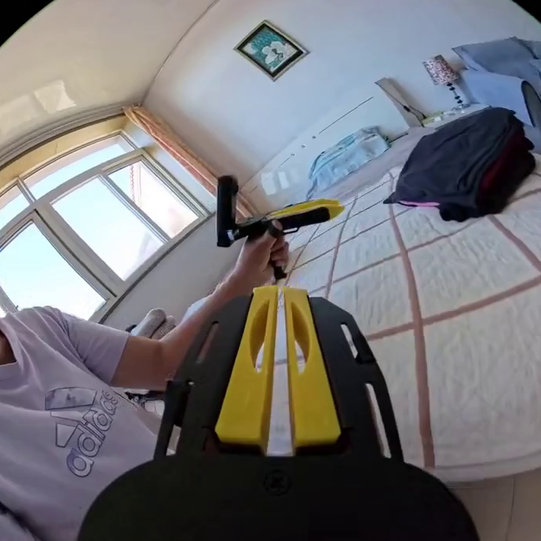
By what amount is the point at column 239, row 128 deeper than the point at column 332, row 155?
Options: 2ft | 3ft
2ft

Is the point at column 205, row 442 less than 0.06ft away from where the picture was taken?
Options: Yes | No
No

Tell me the distance from the viewpoint to the point at column 124, row 297.
Options: 7ft | 5ft
5ft

